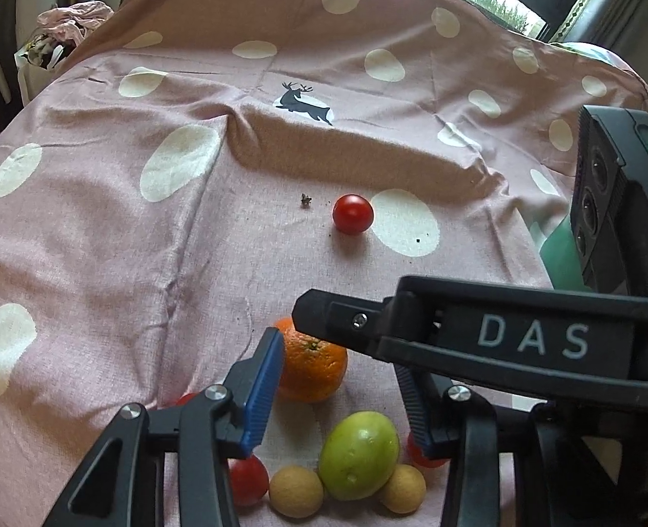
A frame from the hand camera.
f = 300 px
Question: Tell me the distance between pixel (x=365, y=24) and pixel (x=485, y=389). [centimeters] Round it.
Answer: 52 cm.

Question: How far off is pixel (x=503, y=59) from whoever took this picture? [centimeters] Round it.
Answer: 41 cm.

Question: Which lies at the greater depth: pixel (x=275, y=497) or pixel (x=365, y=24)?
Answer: Pixel (x=365, y=24).

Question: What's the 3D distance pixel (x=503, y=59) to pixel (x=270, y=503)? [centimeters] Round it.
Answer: 71 cm.

